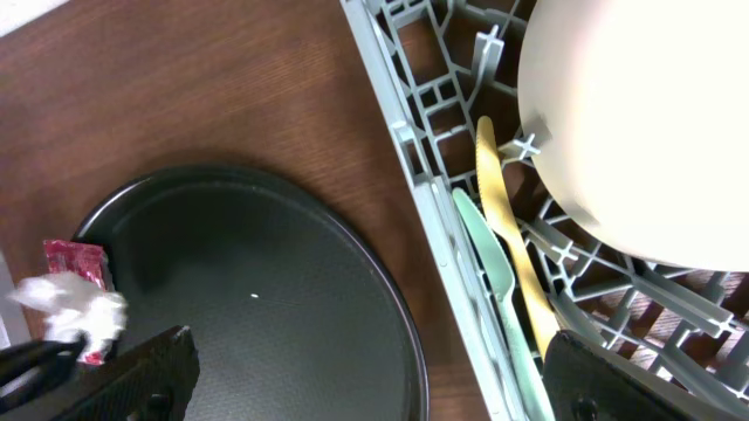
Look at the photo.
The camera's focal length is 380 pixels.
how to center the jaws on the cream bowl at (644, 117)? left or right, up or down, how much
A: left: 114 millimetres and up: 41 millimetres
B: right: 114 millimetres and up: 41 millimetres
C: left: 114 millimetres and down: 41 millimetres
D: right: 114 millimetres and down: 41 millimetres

B

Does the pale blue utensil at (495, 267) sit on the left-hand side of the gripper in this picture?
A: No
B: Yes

A

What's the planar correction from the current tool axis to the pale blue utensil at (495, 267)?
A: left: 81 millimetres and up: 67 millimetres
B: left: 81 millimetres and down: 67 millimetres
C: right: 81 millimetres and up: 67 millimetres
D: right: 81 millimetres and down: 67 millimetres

D

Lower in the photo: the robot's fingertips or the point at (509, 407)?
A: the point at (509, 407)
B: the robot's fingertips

A

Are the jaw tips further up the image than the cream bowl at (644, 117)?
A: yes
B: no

B

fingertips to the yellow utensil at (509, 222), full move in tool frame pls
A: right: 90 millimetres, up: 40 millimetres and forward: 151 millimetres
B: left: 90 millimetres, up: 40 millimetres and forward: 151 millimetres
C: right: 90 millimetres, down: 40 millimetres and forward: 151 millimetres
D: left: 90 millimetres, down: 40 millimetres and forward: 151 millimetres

C

